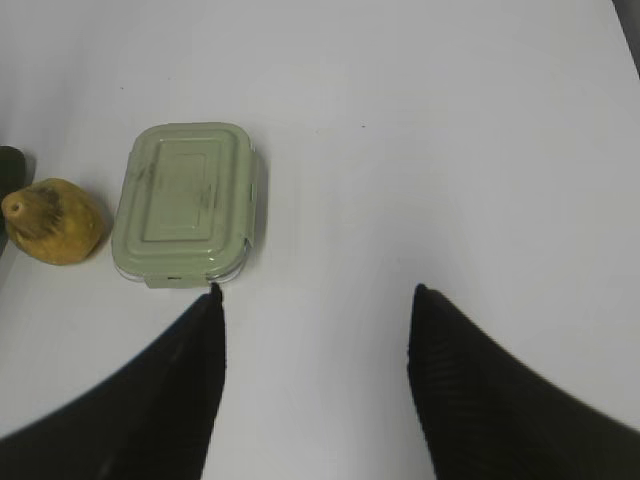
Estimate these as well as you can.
teleop check: sideways distance from claw to the lunch box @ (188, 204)? Answer in a sentence.
Answer: Compared with the fingertips, the lunch box sits off to the side by 0.096 meters left.
How should I move, left or right, to get my gripper in line with the pear? Answer in a sentence.
Answer: To reach the pear, the hand has to go left.
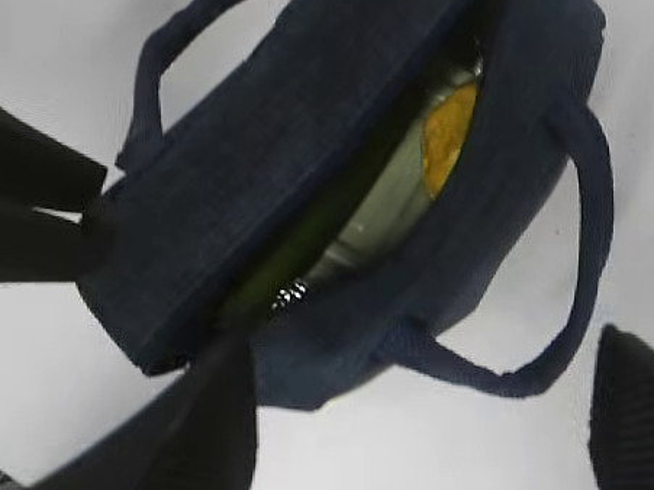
teleop check: sideways distance from claw to the pale green lunch box lid @ (379, 222)? Answer in a sentence.
Answer: Compared with the fingertips, the pale green lunch box lid @ (379, 222) sits off to the side by 0.014 meters left.
How should I move, left or right, to get my gripper in line with the yellow-orange pear @ (447, 141)? Answer in a sentence.
Answer: To reach the yellow-orange pear @ (447, 141), the hand has to go right.
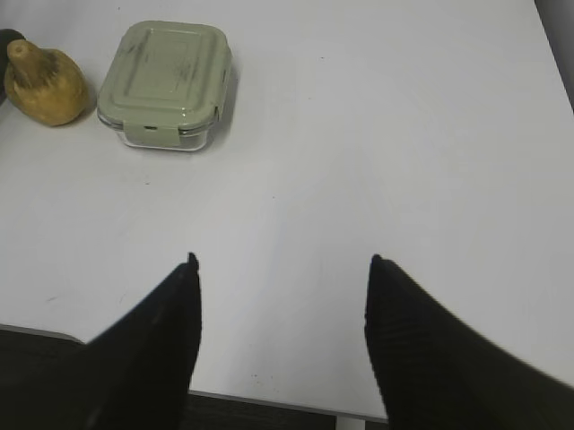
teleop check: sideways distance from claw to the pear? Answer in a sentence.
Answer: Compared with the fingertips, the pear sits off to the side by 0.203 meters left.
